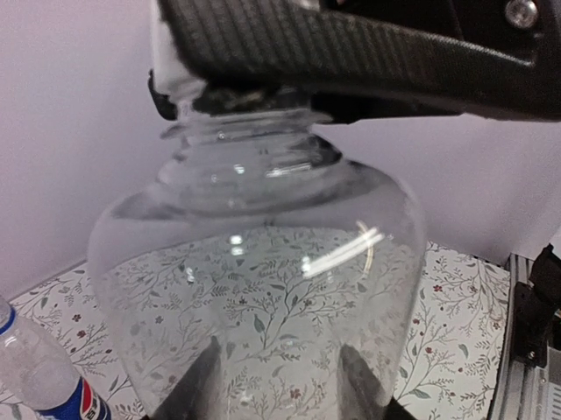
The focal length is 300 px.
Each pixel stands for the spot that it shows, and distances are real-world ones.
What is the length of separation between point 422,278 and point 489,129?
32.8cm

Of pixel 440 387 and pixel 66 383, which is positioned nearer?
pixel 66 383

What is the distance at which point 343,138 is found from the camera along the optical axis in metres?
0.689

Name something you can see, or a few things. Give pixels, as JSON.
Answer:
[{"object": "short unlabelled clear bottle", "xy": [263, 289]}]

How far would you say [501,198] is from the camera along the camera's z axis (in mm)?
515

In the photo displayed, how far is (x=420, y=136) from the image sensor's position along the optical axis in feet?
1.903

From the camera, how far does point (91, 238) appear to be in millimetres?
536

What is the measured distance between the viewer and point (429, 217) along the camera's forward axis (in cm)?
63.0

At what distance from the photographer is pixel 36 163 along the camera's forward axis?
0.414 m

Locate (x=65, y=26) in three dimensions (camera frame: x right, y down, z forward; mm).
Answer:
(-378, -320, 372)

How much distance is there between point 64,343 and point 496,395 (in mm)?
623

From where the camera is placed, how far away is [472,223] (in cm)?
57.4

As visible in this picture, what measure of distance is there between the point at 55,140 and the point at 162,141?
0.244 meters

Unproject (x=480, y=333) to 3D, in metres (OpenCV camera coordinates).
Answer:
(0.318, 0.200, 0.365)

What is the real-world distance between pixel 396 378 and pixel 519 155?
488mm

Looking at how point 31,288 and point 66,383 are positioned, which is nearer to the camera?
point 66,383

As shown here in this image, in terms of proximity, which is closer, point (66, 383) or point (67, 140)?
point (66, 383)

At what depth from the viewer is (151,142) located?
0.602 meters
